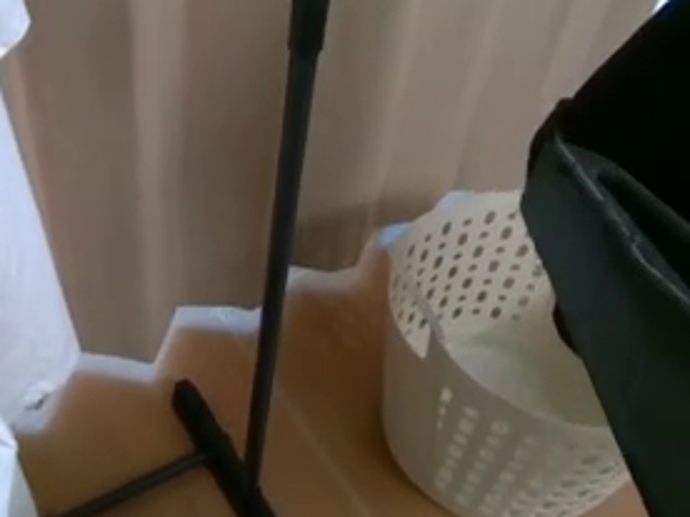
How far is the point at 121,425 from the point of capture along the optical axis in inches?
48.93

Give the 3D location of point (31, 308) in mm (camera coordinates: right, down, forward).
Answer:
(-308, 51, 769)

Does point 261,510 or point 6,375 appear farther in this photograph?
point 261,510

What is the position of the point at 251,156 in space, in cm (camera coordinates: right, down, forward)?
(-13.6, -14.7, 117.0)

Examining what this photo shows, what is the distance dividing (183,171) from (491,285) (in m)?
0.516

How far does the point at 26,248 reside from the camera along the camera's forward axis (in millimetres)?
733

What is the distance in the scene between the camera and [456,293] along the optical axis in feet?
4.337

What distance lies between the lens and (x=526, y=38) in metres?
1.386

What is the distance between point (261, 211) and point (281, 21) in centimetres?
32.9

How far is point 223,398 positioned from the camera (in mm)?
1309

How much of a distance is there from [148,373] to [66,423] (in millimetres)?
159

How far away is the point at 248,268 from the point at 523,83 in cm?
57.5

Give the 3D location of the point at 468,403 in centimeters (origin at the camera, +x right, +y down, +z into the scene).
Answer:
(13.5, 16.6, 100.6)

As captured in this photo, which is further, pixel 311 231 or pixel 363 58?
pixel 311 231

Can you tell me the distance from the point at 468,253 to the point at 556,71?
1.448 feet

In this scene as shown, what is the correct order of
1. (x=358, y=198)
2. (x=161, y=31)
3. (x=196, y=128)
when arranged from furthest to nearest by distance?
1. (x=358, y=198)
2. (x=196, y=128)
3. (x=161, y=31)

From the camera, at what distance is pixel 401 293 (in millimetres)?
1125

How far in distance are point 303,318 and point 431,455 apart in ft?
1.279

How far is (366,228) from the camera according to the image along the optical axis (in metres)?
1.453

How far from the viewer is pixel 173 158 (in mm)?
1106

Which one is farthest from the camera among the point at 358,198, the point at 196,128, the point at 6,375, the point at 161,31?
the point at 358,198

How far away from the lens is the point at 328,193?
4.389ft
